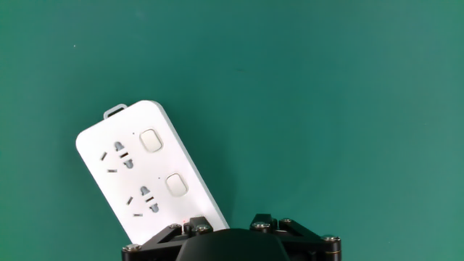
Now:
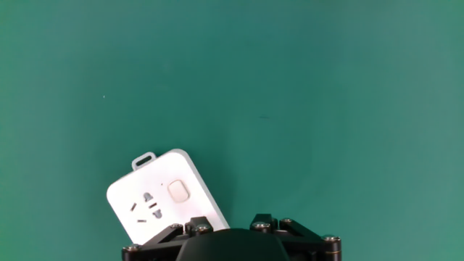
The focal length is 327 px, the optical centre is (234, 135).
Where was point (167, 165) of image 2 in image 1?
[138, 114]
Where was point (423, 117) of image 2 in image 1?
[398, 74]
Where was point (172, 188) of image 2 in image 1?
[145, 137]
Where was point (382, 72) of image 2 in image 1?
[358, 27]
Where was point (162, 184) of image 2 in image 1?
[133, 133]
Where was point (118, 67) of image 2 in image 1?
[90, 15]
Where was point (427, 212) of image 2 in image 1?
[401, 169]
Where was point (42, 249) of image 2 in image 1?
[9, 203]
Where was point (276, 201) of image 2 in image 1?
[252, 156]
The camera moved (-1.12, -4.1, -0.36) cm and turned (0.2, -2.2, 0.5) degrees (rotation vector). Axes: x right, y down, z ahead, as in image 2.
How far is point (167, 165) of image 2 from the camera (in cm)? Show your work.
In image 1: (138, 114)
Lens distortion: small
Without the rotation = (138, 114) rotated by (-0.2, 2.2, -0.5) degrees = (151, 116)
Parallax in y = 116 - 165 = -49 px
Pixels from centre = 116 - 135 = -19 px
Depth = (focal length × move down - pixels from centre × move ahead) / parallax = (327 × (-4.1) - (-19) × (-0.36)) / (-49) = (-1340.7 - 6.84) / (-49) = -1347.54 / (-49) = 27.5 cm
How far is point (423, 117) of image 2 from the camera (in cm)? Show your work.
In image 1: (398, 74)
Lens distortion: small
Without the rotation = (398, 74) rotated by (-0.2, 2.2, -0.5) degrees = (413, 72)
Parallax in y = 72 - 117 = -45 px
Pixels from centre = 72 - 135 = -63 px
Depth = (focal length × move down - pixels from centre × move ahead) / parallax = (327 × (-4.1) - (-63) × (-0.36)) / (-45) = (-1340.7 - 22.68) / (-45) = -1363.38 / (-45) = 30.3 cm
